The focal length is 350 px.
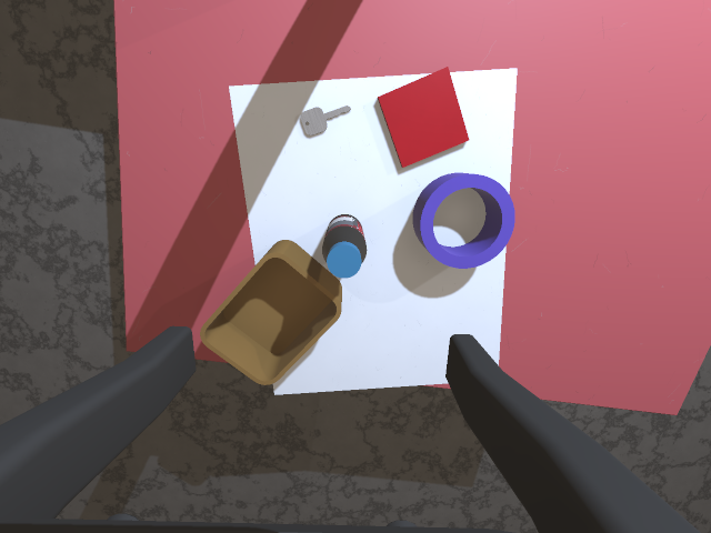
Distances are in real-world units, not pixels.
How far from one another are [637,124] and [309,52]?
38.0 centimetres

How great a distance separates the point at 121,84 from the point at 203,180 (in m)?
0.126

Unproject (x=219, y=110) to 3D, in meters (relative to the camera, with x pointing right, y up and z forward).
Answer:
(-0.151, 0.173, 0.392)

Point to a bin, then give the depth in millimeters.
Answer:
[274,313], 460 millimeters

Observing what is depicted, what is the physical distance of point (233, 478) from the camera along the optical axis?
1.341m

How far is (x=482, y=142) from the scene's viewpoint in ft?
1.339

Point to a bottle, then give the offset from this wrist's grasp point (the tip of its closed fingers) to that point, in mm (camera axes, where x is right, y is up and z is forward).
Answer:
[344, 252], offset (3, 43, 177)

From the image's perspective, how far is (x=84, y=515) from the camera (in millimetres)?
1377

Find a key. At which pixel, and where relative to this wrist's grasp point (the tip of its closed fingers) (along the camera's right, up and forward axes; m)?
[319, 119], offset (-0.028, 0.195, 0.269)

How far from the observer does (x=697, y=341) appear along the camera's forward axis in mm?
489

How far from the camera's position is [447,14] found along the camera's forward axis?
37.1cm

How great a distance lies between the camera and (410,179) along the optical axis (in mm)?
418

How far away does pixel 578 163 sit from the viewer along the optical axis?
1.370ft

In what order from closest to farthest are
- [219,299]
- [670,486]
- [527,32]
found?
[527,32] → [219,299] → [670,486]

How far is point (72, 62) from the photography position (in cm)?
93.6

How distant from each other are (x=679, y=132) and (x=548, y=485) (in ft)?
1.700

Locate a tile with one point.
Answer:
(423, 117)

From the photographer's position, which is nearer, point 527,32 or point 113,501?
point 527,32

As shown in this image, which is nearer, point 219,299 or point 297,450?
point 219,299

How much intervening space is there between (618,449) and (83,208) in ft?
6.634

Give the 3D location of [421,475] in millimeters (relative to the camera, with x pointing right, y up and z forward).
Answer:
(254, -805, 1359)
